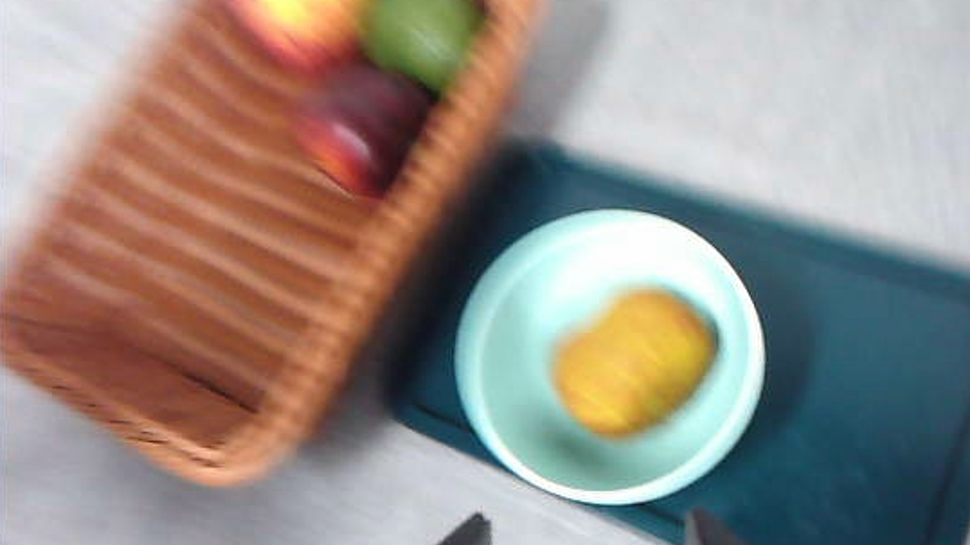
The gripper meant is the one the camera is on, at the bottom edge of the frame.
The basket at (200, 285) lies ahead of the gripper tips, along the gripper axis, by 32.2 cm.
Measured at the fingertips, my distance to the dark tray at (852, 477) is 24.9 cm.
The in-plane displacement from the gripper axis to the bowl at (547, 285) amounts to 1.7 cm to the left and 3.4 cm down.
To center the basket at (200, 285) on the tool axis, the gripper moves 21.0 cm to the left and 5.8 cm down.
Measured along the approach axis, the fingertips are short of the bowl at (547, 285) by 24.2 cm.
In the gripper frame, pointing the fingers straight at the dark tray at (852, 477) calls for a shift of 11.2 cm to the right and 10.5 cm down.
